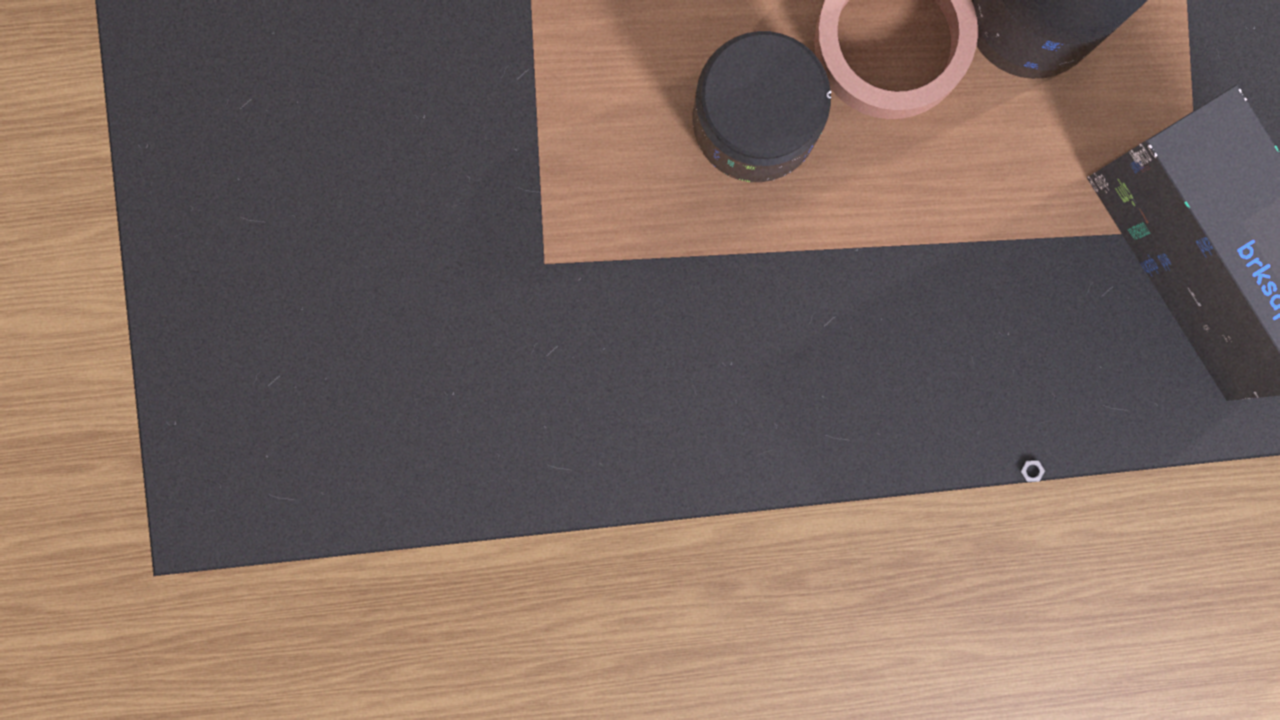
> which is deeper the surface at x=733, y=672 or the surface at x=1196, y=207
the surface at x=733, y=672
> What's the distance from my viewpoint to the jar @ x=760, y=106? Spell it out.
one hundred seventy-two centimetres
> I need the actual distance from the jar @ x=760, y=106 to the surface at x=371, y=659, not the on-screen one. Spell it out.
one hundred fifteen centimetres
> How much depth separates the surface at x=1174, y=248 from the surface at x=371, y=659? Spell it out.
one hundred centimetres
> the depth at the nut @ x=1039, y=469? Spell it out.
one hundred eighty-four centimetres
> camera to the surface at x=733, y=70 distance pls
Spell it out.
one hundred seventy-two centimetres
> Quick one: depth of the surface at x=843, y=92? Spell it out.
one hundred eighty-two centimetres
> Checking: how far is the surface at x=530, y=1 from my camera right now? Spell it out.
one hundred eighty-five centimetres
